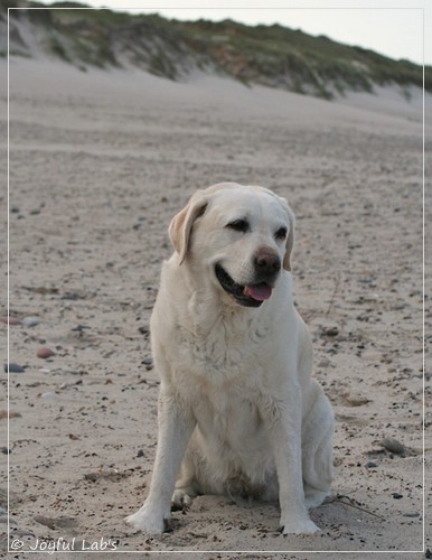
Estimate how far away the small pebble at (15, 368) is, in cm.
675.4
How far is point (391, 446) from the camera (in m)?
5.660
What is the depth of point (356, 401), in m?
6.531
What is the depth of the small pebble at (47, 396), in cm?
630.5
